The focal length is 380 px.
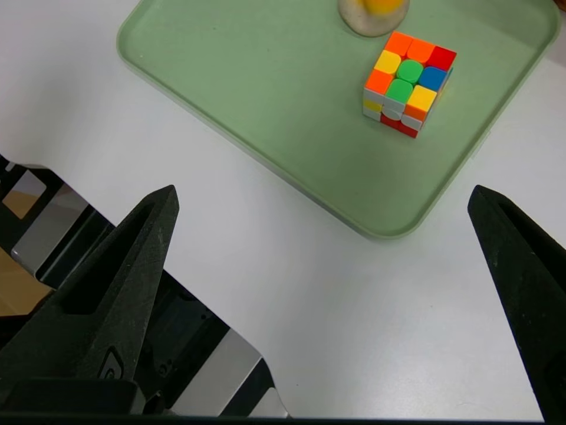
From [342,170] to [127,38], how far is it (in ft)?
0.946

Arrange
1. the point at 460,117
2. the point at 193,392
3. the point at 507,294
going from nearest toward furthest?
the point at 507,294 → the point at 460,117 → the point at 193,392

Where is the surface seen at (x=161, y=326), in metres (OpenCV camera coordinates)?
(-0.155, 0.145, 0.488)

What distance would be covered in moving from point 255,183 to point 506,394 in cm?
28.0

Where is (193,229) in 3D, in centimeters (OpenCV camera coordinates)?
(-8.9, 1.7, 38.0)

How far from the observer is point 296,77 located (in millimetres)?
384

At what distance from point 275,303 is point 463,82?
26.8 cm

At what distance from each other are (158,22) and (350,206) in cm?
29.8

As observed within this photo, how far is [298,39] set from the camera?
39.1 cm

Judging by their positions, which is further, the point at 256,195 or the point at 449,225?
the point at 256,195

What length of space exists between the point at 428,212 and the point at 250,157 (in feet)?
0.574

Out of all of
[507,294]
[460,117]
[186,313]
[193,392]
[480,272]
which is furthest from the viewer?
[186,313]

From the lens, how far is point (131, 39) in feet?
1.417

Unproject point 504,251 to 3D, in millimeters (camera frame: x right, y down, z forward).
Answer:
(58, 10, 98)

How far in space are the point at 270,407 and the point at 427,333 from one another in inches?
8.19

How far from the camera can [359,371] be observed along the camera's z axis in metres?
0.327

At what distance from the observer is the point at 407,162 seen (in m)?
0.348

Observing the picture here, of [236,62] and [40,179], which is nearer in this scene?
[236,62]

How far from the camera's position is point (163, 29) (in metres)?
0.426

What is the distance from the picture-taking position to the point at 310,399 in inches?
13.02

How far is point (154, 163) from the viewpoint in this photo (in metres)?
0.401

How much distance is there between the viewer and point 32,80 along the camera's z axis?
0.453 m

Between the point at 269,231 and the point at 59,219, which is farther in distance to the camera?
the point at 59,219
